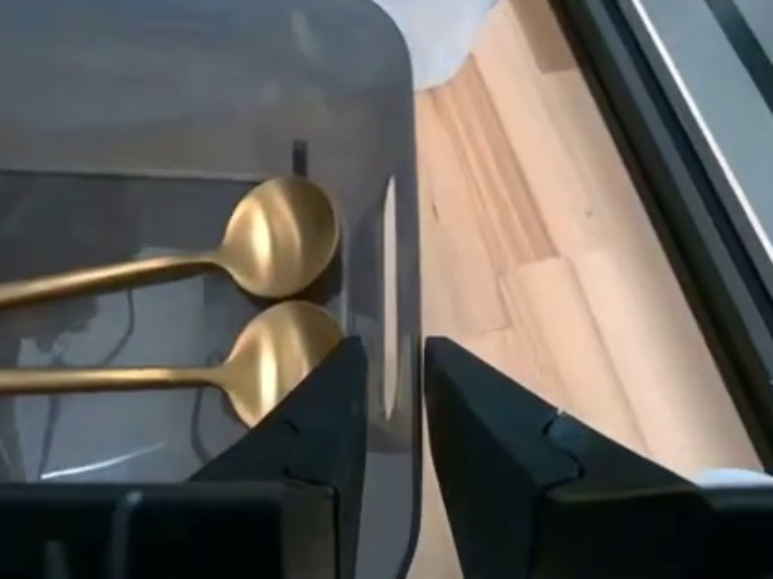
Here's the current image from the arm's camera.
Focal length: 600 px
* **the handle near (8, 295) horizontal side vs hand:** Left.
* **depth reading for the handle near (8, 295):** 0.180 m.
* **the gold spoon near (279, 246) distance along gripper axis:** 0.070 m.
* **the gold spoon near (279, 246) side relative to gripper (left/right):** Left.
